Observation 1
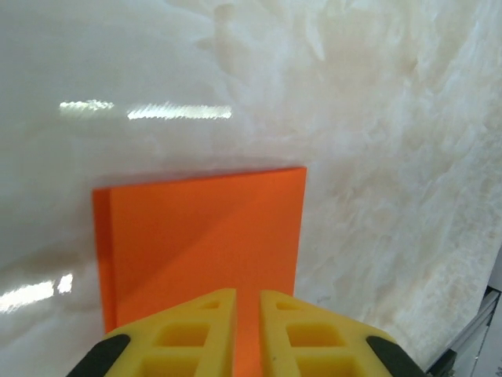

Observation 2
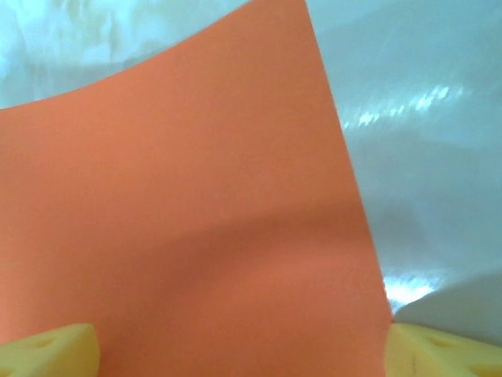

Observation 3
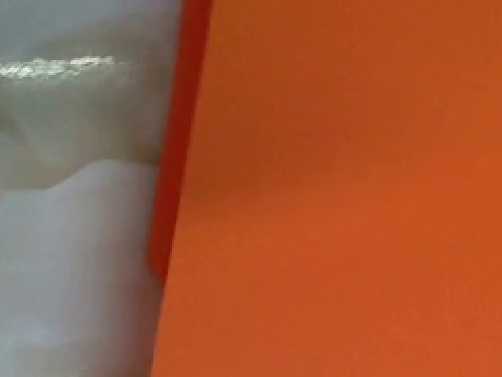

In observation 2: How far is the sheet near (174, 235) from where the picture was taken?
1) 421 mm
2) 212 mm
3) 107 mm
3
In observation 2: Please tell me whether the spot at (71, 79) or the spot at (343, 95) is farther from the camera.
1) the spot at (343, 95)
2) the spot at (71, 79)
2
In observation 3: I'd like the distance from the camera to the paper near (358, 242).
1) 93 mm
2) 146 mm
2
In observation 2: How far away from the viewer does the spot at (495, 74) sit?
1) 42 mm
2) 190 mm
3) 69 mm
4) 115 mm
3
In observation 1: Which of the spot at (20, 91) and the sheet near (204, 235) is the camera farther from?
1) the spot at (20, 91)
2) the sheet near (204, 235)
2
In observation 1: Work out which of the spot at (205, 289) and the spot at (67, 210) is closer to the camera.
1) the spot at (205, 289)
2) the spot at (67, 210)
2
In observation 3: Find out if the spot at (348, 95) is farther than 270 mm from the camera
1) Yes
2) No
2
